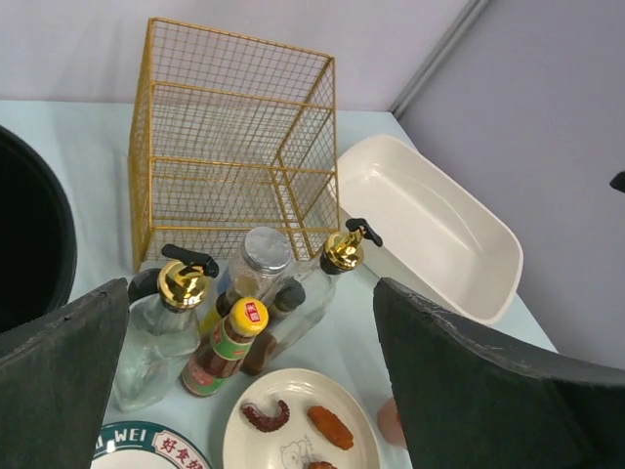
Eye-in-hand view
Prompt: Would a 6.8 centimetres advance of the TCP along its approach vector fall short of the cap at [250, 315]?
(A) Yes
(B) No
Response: (A)

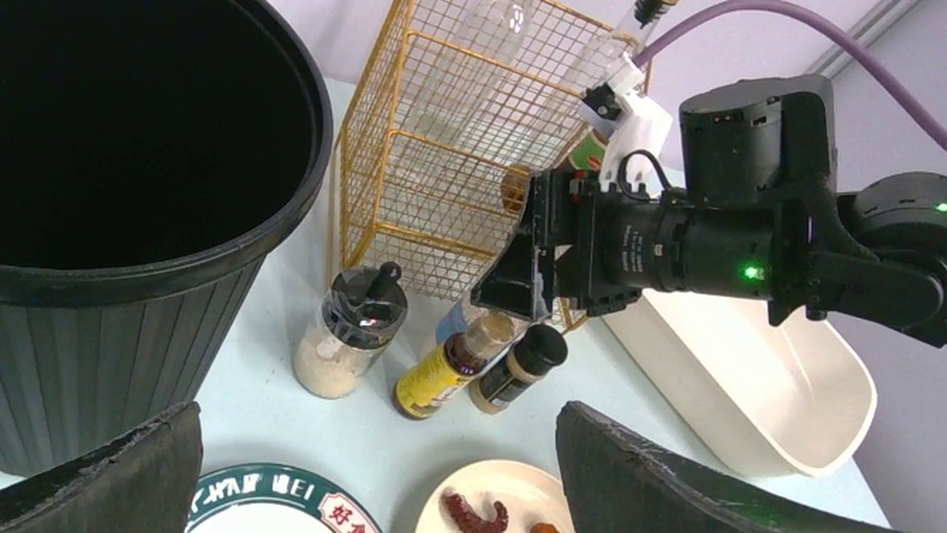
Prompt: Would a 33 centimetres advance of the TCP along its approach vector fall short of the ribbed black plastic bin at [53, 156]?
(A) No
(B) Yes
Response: (A)

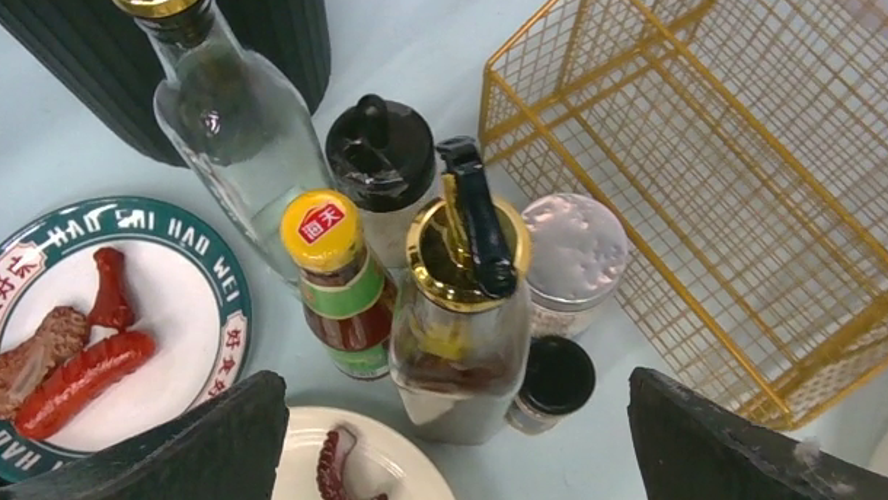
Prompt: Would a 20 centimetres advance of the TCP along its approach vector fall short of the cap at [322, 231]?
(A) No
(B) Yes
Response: (A)

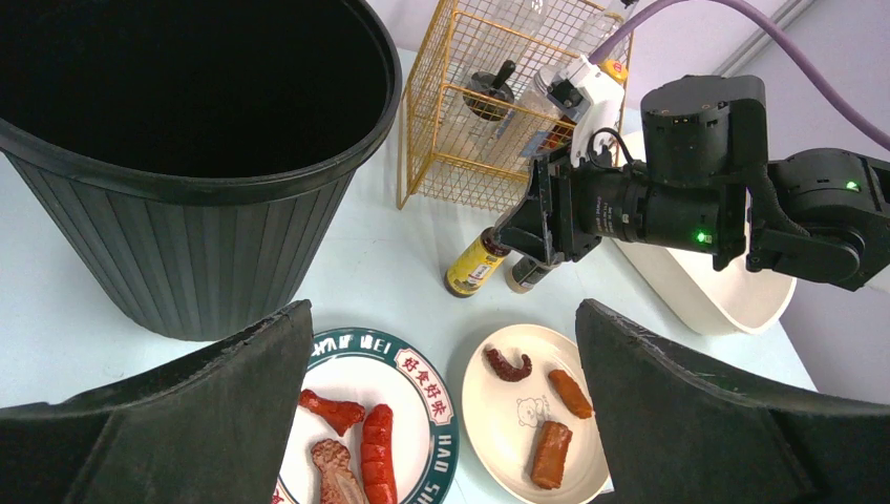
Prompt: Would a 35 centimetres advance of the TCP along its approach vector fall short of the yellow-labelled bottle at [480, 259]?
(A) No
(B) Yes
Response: (A)

